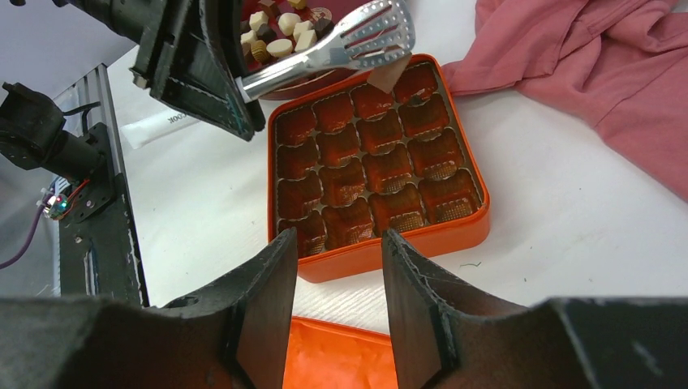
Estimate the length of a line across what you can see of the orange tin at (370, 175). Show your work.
True size ≈ 18.1 cm
Edges: (268, 211), (467, 142)
Apparent size = √((467 - 268)² + (211 - 142)²) = 211 px
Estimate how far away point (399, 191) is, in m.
0.311
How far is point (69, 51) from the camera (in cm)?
69.9
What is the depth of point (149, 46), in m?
0.264
